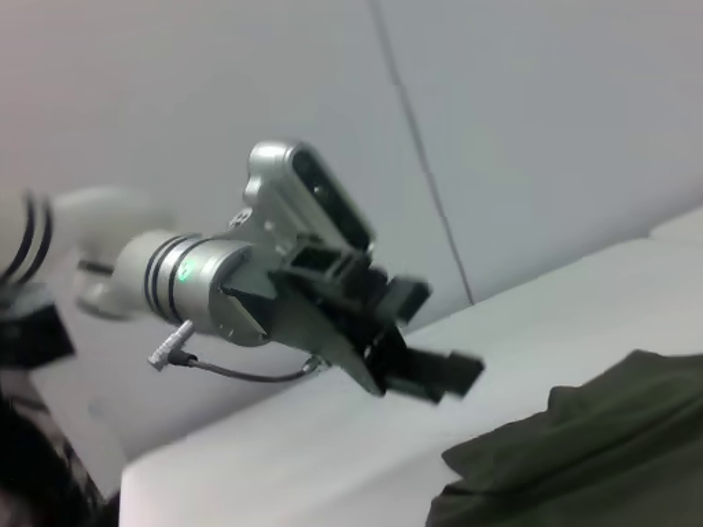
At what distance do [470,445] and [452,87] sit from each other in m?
0.449

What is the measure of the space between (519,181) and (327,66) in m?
0.251

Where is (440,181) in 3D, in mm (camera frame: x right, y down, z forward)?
(98, -90, 912)

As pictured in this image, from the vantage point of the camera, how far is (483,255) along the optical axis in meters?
0.934

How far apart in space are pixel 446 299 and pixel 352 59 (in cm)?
28.3

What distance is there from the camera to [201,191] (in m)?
0.858

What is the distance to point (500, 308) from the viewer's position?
2.856 ft

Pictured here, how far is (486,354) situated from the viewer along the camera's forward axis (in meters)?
0.753

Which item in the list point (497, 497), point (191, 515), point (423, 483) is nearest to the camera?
point (497, 497)

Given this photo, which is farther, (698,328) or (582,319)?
(582,319)

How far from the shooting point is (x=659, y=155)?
96.1 centimetres

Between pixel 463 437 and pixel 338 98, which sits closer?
pixel 463 437

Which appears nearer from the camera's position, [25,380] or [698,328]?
[698,328]

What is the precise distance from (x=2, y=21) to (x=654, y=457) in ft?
2.242

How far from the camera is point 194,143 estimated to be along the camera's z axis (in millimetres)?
849

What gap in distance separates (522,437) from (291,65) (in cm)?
47.8

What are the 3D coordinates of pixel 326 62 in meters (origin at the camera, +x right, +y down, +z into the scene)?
(-0.026, -0.210, 0.863)

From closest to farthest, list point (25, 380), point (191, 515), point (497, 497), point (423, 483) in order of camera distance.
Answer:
point (497, 497), point (423, 483), point (191, 515), point (25, 380)

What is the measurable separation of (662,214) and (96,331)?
645 mm

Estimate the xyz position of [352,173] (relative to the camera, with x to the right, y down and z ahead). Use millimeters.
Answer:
(1, -97, 889)

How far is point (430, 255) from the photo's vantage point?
92.1cm

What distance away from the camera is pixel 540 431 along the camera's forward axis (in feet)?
1.773

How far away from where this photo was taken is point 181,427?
0.891m
